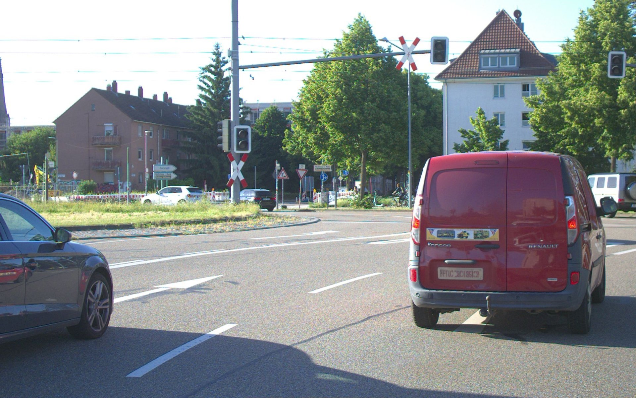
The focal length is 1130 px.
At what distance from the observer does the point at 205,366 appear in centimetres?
919

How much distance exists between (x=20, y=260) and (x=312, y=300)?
17.7ft

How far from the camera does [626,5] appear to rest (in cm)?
5668

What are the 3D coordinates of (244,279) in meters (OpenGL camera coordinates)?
(-1.02, -1.20, -16.18)

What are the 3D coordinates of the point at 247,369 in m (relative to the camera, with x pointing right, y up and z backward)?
(-0.55, -1.39, -9.10)

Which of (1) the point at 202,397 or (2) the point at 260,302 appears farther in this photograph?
(2) the point at 260,302

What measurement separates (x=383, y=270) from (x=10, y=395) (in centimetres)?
1023

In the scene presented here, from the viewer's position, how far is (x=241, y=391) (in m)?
8.18

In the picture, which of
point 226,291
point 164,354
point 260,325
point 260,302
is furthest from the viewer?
point 226,291

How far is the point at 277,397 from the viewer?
7.98m

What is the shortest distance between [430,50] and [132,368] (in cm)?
3326

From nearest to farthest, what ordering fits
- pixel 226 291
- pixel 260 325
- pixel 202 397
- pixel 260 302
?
pixel 202 397 < pixel 260 325 < pixel 260 302 < pixel 226 291

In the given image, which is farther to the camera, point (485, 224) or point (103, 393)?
point (485, 224)

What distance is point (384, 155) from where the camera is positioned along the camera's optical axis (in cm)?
7581

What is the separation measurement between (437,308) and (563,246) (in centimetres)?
127

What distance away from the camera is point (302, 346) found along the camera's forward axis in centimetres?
1047

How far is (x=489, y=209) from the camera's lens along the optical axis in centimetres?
1033

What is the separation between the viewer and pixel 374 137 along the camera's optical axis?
70759 millimetres

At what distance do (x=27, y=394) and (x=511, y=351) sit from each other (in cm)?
424

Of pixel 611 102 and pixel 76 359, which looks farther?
pixel 611 102

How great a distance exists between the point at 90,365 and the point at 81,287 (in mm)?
1020

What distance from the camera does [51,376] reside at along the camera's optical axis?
28.7 feet

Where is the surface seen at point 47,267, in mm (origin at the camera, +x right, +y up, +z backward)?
(-2182, -586, -9230)
